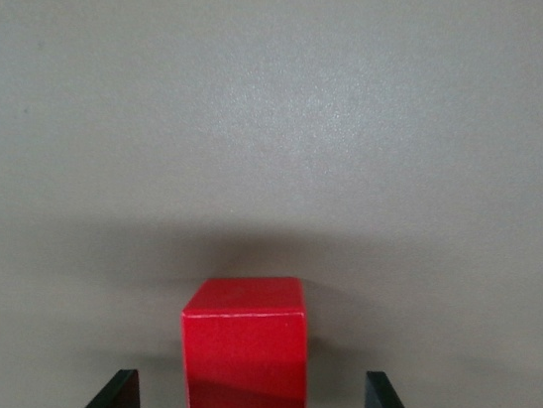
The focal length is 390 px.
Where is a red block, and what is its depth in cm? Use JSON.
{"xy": [245, 337], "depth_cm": 14.4}
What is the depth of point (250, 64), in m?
0.181
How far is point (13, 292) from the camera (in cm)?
19.9
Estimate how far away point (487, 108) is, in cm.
18.4
